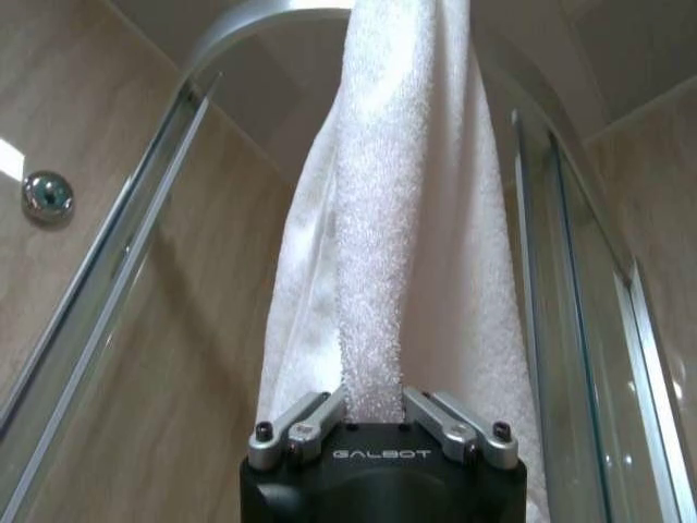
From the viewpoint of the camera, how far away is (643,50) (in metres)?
0.860

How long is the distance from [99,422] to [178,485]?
0.206 meters

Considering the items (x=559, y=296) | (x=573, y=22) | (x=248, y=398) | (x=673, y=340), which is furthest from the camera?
(x=248, y=398)

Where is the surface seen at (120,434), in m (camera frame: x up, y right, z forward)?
(-0.283, -0.522, 0.789)

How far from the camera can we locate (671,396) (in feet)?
2.168

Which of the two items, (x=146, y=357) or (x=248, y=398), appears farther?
(x=248, y=398)

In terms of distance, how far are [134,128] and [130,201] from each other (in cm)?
57.0

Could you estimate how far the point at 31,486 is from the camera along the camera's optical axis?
0.370m

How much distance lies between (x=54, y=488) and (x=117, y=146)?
62.2 centimetres

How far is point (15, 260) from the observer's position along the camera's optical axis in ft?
2.430

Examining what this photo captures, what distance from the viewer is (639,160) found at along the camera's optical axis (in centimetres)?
91.0

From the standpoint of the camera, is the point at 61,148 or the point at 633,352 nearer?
the point at 633,352

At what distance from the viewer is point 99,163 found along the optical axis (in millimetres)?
903

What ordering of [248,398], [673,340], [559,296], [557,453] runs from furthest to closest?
[248,398], [673,340], [559,296], [557,453]

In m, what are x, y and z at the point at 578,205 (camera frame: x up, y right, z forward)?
(0.086, 0.426, 0.663)

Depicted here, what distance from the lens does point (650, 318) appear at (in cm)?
73.2

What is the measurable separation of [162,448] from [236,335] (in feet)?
0.929

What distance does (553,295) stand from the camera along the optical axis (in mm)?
475

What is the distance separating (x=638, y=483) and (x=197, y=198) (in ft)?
3.622

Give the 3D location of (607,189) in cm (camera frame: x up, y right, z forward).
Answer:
(15.6, 68.6, 94.9)

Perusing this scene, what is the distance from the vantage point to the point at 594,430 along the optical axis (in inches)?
15.41

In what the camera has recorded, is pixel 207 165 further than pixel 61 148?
Yes

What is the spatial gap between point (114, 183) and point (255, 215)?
0.384 metres
